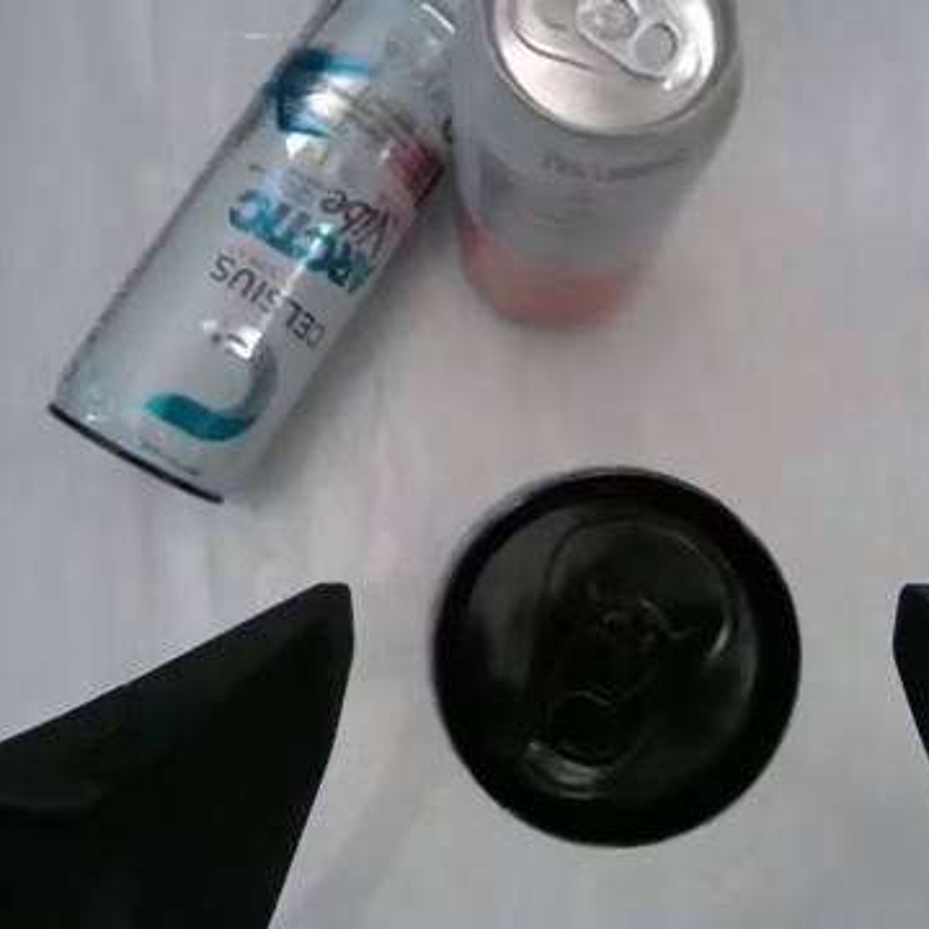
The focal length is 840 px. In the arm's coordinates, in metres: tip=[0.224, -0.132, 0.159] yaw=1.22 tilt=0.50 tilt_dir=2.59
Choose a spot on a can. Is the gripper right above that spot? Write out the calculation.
Can: pixel (256, 272)
Going straight down, the gripper lands at: (599, 615)
Error right in the picture ≈ -0.075 m
Error up in the picture ≈ 0.088 m
Picture right, in the arm's axes = (cos(yaw), sin(yaw)) = (cos(1.22), sin(1.22)) = (0.344, 0.939)
Picture up, in the arm's axes = (-sin(yaw), cos(yaw)) = (-0.939, 0.344)
Move = error right * picture right + error up * picture up = -0.075 * (0.344, 0.939) + 0.088 * (-0.939, 0.344) = (-0.108, -0.040) m
Target = tip + move = (0.224, -0.132) + (-0.108, -0.040) = (0.116, -0.172) m
Length of the move = sqrt((-0.108)^2 + (-0.040)^2) = 0.115 m
Lined up (within 0.02 m)? 0.115 >= 0.02, so no
